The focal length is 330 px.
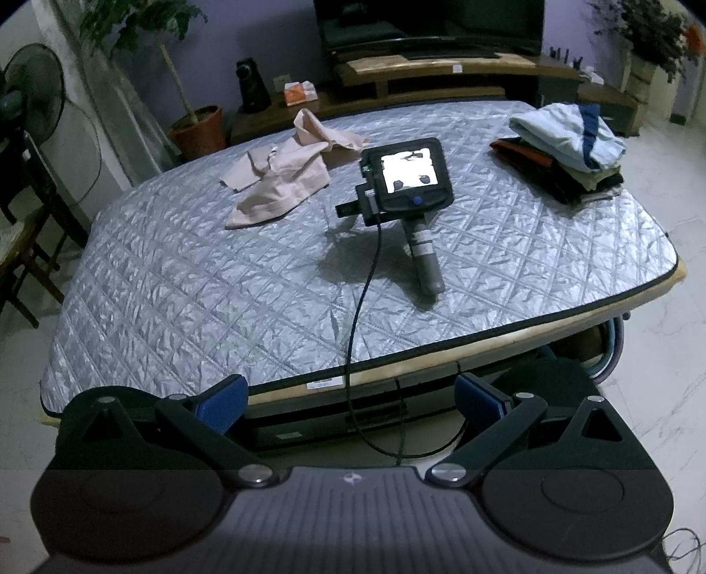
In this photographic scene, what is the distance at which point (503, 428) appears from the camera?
3.03 inches

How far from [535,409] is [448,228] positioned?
0.428 meters

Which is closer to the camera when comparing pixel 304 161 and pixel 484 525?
pixel 484 525

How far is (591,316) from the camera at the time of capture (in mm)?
368

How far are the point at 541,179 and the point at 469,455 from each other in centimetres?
59.5

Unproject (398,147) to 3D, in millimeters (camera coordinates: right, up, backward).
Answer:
(55, 178, -351)

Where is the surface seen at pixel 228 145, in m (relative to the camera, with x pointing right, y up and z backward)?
(-0.516, 0.652, -1.202)

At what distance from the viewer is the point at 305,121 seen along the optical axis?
1.969 ft

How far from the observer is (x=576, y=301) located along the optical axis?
0.374m

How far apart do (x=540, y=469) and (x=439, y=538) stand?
0.029 m

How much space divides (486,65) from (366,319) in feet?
4.166

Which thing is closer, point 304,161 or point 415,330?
point 415,330

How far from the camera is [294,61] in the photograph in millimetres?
1240

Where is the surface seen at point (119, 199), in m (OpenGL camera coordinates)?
(-0.661, 0.286, -0.733)

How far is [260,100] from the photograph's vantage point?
46.92 inches

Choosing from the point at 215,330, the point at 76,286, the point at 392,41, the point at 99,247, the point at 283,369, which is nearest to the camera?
the point at 283,369

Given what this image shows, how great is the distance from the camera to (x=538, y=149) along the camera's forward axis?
1.571ft

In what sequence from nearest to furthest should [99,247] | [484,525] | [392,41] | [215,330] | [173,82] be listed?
[484,525]
[215,330]
[99,247]
[392,41]
[173,82]

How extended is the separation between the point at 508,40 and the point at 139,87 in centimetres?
178.0

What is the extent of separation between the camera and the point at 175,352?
42.0 centimetres

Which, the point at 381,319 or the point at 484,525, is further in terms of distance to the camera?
the point at 381,319

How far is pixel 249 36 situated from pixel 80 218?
3.721 ft

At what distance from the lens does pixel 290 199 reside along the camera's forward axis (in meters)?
0.536
